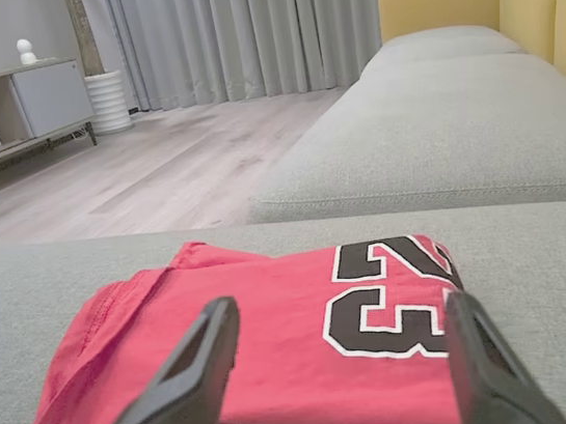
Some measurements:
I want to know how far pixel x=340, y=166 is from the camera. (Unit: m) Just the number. 0.694
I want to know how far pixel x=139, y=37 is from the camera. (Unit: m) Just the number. 4.003
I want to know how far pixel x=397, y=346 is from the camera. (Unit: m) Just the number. 0.218
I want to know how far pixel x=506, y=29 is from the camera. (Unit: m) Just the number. 2.196
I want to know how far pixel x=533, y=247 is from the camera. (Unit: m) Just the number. 0.337
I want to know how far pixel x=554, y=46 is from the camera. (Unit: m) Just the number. 1.460
